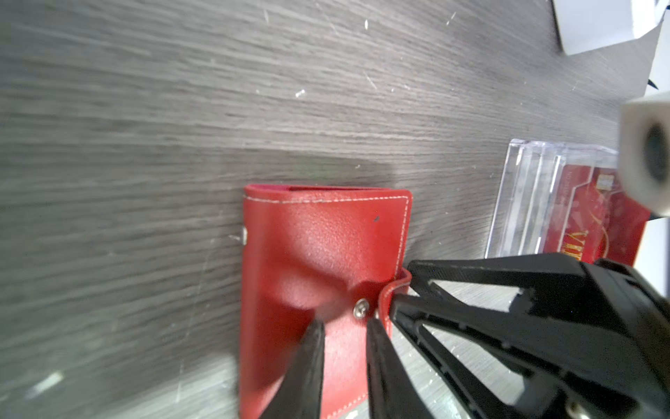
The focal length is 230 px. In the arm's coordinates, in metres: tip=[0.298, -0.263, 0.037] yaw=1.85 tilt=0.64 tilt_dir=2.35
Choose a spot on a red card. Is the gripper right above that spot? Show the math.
Red card: pixel (598, 225)
Where the gripper would land: (335, 333)
Offset right in the picture ~ 0.210 m
Offset up in the picture ~ 0.020 m
Picture right, in the arm's axes = (cos(yaw), sin(yaw)) = (cos(1.85), sin(1.85)) = (-0.276, 0.961)
Picture up, in the arm's axes = (-sin(yaw), cos(yaw)) = (-0.961, -0.276)
Move = offset right * picture right + offset up * picture up = 0.210 * (-0.276, 0.961) + 0.020 * (-0.961, -0.276) = (-0.077, 0.196) m
Goal = tip + move = (0.298, -0.263) + (-0.077, 0.196) = (0.221, -0.067) m
Distance to move = sqrt((-0.077)**2 + 0.196**2) = 0.211 m
Lined up (within 0.02 m)? 0.211 >= 0.02, so no
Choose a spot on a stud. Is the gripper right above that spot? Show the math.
Stud: pixel (360, 309)
Where the gripper would land: (335, 333)
Offset right in the picture ~ 0.013 m
Offset up in the picture ~ 0.007 m
Picture right, in the arm's axes = (cos(yaw), sin(yaw)) = (cos(1.85), sin(1.85)) = (-0.276, 0.961)
Picture up, in the arm's axes = (-sin(yaw), cos(yaw)) = (-0.961, -0.276)
Move = offset right * picture right + offset up * picture up = 0.013 * (-0.276, 0.961) + 0.007 * (-0.961, -0.276) = (-0.010, 0.011) m
Goal = tip + move = (0.298, -0.263) + (-0.010, 0.011) = (0.288, -0.252) m
Distance to move = sqrt((-0.010)**2 + 0.011**2) = 0.015 m
Lined up (within 0.02 m)? 0.015 < 0.02, so yes
